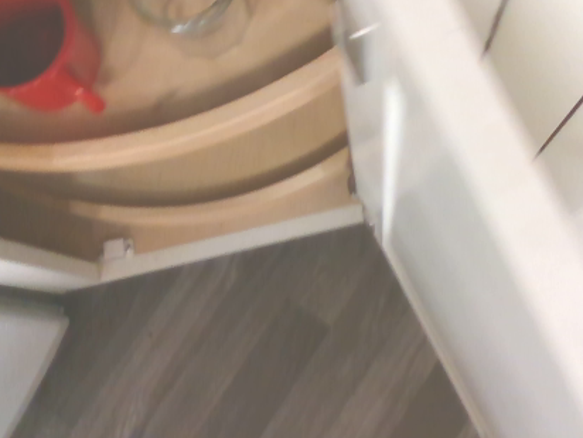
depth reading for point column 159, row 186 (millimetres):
971
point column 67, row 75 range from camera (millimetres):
599
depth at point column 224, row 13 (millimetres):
581
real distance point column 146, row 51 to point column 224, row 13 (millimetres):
104
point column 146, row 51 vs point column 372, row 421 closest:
point column 146, row 51
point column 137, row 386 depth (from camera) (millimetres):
1066
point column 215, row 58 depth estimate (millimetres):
660
